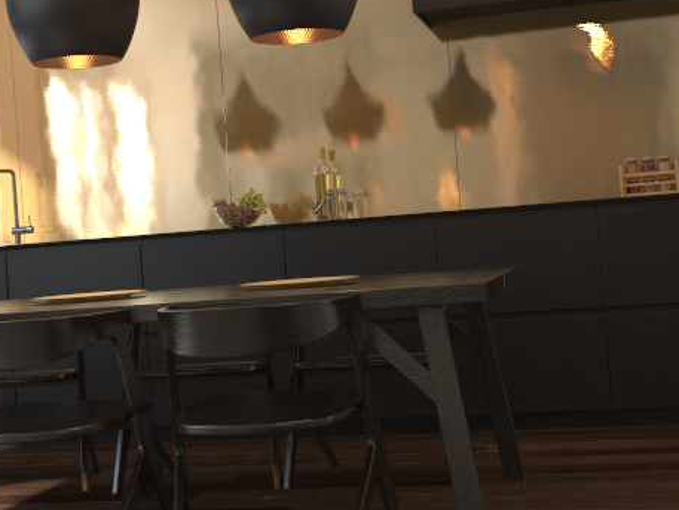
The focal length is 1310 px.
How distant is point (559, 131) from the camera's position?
587 cm

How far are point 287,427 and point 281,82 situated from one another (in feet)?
10.8

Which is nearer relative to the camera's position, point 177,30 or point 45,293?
point 45,293

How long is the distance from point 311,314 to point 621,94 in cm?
317

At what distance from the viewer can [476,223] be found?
5252 mm

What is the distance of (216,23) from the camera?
6177 mm

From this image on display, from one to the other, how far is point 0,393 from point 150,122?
148 cm

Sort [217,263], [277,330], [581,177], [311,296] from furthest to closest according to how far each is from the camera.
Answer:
[581,177], [217,263], [311,296], [277,330]

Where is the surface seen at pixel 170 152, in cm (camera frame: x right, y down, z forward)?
(-81, -49, 624)

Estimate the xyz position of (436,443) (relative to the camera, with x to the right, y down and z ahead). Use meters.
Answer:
(0.37, 0.72, 5.07)

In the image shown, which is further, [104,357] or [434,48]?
[434,48]

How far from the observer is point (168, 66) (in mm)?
6234

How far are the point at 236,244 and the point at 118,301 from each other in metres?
1.74

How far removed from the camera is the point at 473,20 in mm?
5932

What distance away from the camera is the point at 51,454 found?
545cm

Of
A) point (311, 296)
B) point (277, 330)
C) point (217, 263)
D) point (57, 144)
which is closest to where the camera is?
point (277, 330)

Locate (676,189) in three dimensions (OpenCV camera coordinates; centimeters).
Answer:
(141, -27, 559)

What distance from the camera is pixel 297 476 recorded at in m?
4.56

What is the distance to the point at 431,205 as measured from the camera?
599cm

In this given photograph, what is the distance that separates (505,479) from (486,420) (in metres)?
1.05

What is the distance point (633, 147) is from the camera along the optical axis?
5807 mm

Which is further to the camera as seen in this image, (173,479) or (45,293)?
(45,293)

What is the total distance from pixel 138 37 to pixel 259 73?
63 centimetres
